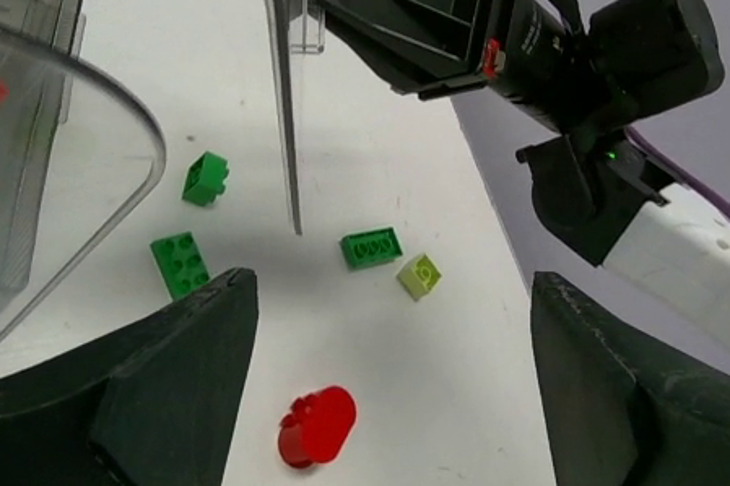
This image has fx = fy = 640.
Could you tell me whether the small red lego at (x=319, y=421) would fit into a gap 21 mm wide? Nope.
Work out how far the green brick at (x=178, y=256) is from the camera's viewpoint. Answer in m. 0.484 m.
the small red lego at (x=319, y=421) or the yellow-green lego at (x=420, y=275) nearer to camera The small red lego.
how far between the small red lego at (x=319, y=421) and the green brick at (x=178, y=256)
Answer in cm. 16.5 cm.
